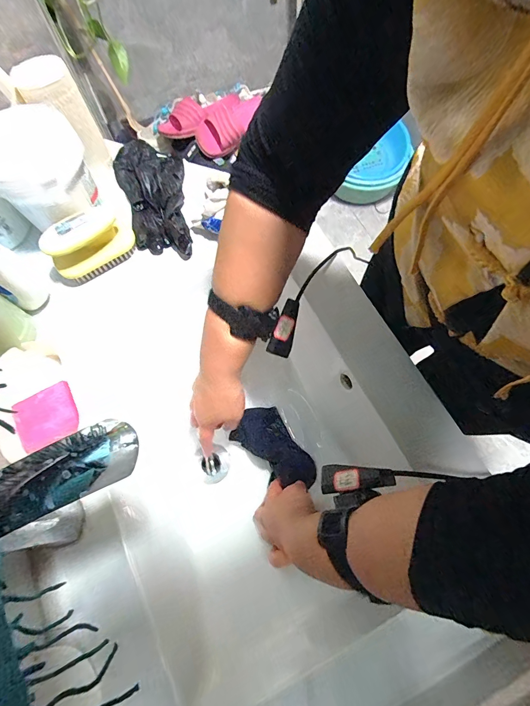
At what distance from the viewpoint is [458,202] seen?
19.9cm

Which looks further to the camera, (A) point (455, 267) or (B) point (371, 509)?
(B) point (371, 509)

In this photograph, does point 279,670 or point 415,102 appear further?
point 279,670

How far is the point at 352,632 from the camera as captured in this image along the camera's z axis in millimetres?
343

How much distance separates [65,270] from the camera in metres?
0.468

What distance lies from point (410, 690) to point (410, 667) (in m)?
0.018

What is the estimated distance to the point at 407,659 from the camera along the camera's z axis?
329 millimetres

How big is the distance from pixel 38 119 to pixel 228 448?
533mm

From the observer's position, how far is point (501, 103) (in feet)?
0.495

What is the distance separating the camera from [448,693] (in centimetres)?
30.5

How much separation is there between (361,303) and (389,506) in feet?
0.890

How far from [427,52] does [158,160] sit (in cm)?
48.2

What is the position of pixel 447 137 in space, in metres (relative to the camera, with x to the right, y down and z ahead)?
(0.096, -0.113, 0.181)

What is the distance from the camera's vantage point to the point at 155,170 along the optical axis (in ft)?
1.770

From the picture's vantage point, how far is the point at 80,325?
505 millimetres

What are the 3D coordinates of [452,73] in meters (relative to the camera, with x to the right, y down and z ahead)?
(0.093, -0.139, 0.172)

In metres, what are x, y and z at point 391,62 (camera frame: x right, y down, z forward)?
(0.099, -0.228, 0.270)

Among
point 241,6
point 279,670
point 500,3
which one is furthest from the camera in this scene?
point 241,6

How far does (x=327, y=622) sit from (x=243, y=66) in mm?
1668

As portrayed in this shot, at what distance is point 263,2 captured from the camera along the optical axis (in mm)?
1220

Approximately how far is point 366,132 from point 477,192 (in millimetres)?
176

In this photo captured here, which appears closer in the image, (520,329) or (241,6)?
(520,329)

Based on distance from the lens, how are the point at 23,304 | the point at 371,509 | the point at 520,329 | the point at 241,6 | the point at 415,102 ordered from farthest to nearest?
the point at 241,6 > the point at 23,304 > the point at 371,509 > the point at 520,329 > the point at 415,102
